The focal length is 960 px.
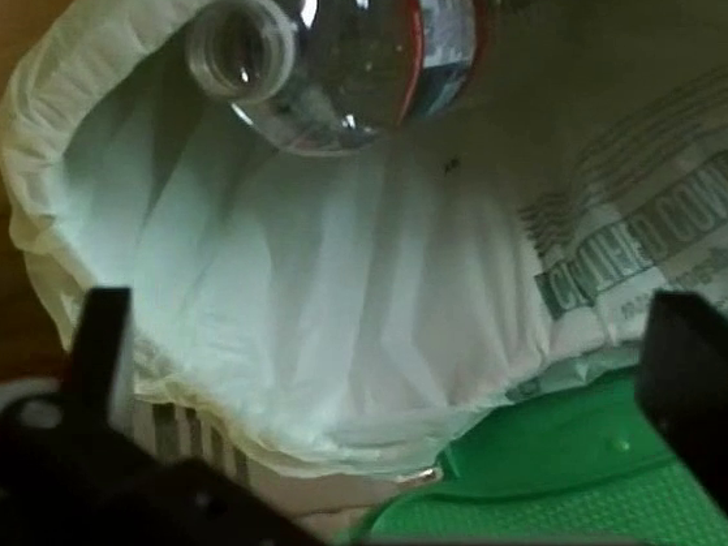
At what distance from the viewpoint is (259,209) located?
0.360 m

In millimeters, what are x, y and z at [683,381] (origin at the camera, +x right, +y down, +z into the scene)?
(48, 16, 158)

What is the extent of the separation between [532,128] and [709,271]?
0.078 metres

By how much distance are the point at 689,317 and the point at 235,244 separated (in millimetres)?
213

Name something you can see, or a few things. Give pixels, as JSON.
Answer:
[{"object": "clear bottle", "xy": [352, 51]}]

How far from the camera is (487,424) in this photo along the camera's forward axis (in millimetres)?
342

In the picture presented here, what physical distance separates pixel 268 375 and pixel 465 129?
0.122 meters

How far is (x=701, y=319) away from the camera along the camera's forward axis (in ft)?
0.508

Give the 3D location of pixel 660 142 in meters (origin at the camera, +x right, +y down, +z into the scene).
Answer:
(0.095, -0.043, 0.329)

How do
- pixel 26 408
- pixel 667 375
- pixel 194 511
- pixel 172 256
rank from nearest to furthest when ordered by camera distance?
pixel 194 511
pixel 26 408
pixel 667 375
pixel 172 256

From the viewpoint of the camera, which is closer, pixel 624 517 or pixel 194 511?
pixel 194 511

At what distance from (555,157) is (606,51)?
0.042 metres

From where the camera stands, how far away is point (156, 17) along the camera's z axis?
9.09 inches

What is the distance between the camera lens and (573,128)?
13.75 inches

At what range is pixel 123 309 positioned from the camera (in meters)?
0.144

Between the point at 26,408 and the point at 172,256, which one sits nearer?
the point at 26,408

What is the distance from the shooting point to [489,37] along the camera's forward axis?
0.362 m

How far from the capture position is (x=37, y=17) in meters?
0.440
